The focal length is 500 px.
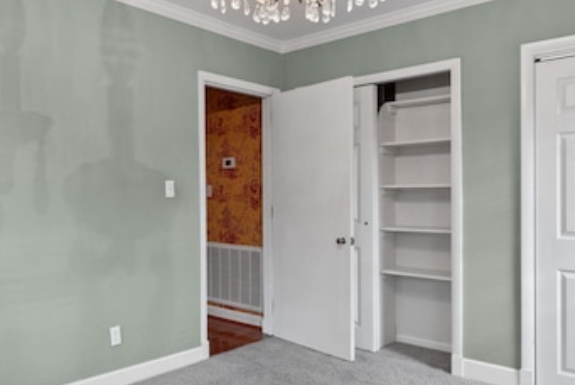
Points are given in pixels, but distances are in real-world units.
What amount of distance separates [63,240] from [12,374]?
770 millimetres

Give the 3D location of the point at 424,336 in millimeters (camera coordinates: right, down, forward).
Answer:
(1082, 1177, 4295)

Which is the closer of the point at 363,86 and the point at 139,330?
the point at 139,330

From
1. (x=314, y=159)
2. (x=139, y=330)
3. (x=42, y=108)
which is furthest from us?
(x=314, y=159)

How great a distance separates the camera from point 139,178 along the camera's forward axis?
3.22 meters

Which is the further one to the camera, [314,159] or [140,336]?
[314,159]

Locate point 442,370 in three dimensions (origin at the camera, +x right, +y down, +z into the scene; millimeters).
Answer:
(1056, 1245, 3702)

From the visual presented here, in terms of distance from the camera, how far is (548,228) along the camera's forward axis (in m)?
3.31

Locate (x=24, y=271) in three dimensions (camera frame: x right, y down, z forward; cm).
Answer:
(-147, 44, 260)

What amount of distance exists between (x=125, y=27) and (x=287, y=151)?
1655 millimetres

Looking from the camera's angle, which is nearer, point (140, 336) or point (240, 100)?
point (140, 336)

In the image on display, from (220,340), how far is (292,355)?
71cm

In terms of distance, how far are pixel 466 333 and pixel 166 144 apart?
7.97 ft

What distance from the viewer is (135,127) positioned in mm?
3195

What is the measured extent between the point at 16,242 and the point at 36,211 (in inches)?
7.9

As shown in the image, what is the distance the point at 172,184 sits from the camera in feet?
11.3

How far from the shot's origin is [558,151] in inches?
128

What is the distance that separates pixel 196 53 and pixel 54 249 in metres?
1.78

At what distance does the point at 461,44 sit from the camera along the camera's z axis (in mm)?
3614

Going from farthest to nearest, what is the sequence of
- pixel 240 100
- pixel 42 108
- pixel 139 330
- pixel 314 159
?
1. pixel 240 100
2. pixel 314 159
3. pixel 139 330
4. pixel 42 108

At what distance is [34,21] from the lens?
105 inches

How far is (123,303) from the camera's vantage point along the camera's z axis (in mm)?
3143

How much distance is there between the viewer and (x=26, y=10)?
2.62 m
